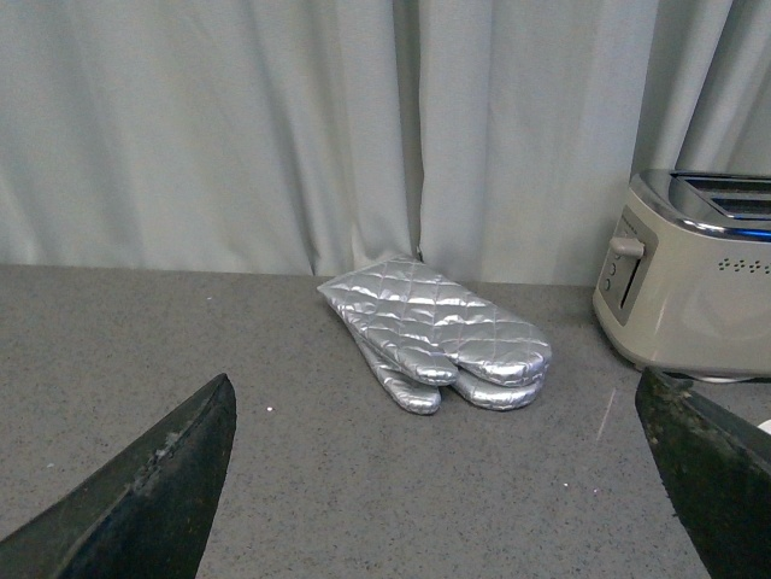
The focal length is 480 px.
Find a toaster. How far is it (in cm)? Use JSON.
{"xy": [681, 300], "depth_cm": 47.0}
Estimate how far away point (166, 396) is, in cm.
48.5
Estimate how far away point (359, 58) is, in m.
0.53
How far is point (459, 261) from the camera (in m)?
0.67
